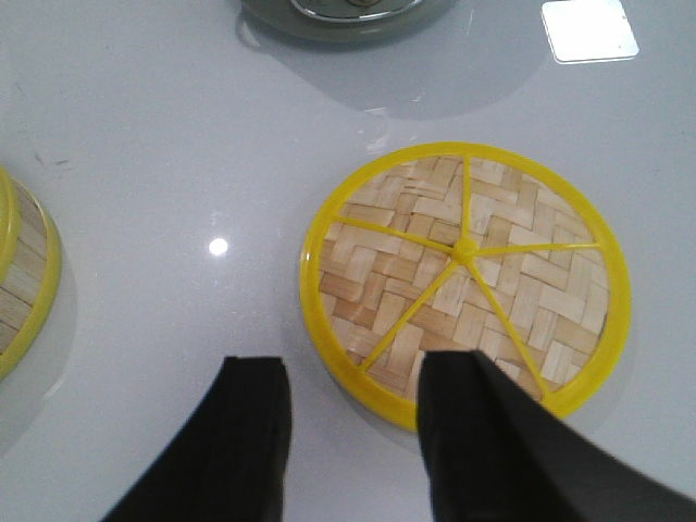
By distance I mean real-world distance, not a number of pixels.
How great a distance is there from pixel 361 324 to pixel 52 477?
0.704ft

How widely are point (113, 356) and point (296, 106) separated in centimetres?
25.1

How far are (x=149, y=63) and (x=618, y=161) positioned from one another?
418 mm

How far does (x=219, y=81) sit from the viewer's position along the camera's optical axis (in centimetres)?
48.8

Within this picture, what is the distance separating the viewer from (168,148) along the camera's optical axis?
1.493ft

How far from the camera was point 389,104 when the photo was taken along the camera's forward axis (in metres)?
0.465

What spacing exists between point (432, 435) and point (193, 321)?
0.312m

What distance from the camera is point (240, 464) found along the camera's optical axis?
0.253 feet

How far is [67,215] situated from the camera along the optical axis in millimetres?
428

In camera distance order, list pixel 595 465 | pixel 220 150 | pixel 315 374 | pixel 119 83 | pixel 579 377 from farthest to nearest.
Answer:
pixel 119 83 > pixel 220 150 > pixel 315 374 > pixel 579 377 > pixel 595 465

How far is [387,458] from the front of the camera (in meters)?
0.332

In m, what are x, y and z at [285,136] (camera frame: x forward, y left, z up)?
(0.455, 0.050, 0.095)

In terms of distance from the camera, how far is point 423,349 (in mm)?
331

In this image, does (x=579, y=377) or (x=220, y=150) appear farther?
(x=220, y=150)

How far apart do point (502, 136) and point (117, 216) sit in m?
0.317

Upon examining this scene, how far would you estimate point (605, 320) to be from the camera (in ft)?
1.126

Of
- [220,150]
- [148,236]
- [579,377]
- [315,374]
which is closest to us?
[579,377]

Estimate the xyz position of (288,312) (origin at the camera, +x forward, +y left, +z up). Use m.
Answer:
(0.380, 0.040, -0.046)

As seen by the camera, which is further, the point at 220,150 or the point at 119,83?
the point at 119,83

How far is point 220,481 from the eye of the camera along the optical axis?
75 millimetres

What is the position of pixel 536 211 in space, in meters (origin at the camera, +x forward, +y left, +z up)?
(0.375, -0.134, 0.026)

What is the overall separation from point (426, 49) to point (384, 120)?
91 millimetres

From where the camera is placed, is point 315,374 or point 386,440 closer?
point 386,440
